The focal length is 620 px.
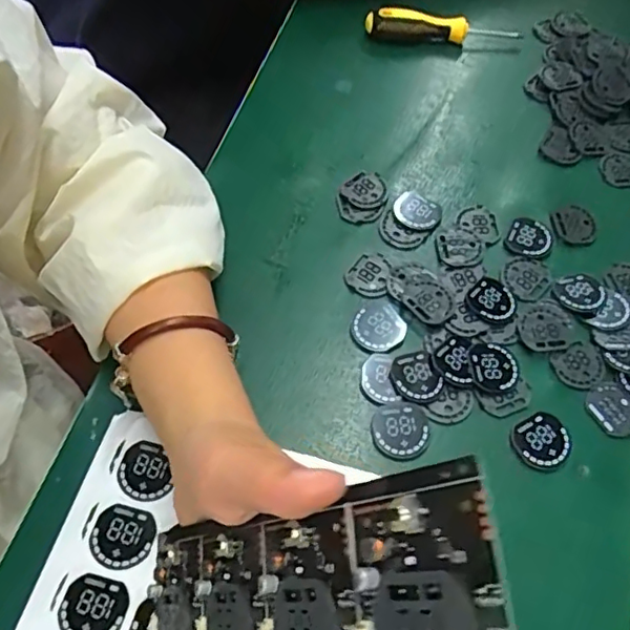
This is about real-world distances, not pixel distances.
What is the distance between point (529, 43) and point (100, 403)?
42.2 cm

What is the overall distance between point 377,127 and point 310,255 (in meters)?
0.12

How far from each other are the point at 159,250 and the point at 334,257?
12.2cm

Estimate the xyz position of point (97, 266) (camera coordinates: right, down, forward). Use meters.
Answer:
(-0.103, -0.023, 0.298)

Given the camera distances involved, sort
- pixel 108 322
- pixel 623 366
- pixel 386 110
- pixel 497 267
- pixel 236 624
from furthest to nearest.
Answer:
pixel 386 110 → pixel 497 267 → pixel 623 366 → pixel 108 322 → pixel 236 624

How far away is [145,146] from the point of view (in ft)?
1.07

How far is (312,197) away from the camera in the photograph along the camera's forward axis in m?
0.41

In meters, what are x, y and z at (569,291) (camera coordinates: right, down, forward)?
(0.157, -0.015, 0.377)

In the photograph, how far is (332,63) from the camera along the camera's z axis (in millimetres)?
486

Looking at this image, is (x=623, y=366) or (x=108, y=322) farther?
(x=623, y=366)

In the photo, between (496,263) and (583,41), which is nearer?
(496,263)

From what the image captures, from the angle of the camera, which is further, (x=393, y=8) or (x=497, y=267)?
(x=393, y=8)

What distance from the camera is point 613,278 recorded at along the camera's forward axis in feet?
1.26

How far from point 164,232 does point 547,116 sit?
0.991 ft

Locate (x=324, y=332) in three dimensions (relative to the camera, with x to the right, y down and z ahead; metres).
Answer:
(0.006, 0.010, 0.363)

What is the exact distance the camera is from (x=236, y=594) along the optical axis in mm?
200

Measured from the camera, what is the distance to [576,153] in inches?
17.17

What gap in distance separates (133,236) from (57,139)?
60 millimetres

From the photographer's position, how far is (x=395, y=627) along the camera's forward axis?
0.453 feet

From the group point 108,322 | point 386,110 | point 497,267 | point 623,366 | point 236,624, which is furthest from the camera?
point 386,110

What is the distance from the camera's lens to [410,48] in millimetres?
484

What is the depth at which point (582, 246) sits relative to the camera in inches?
15.68
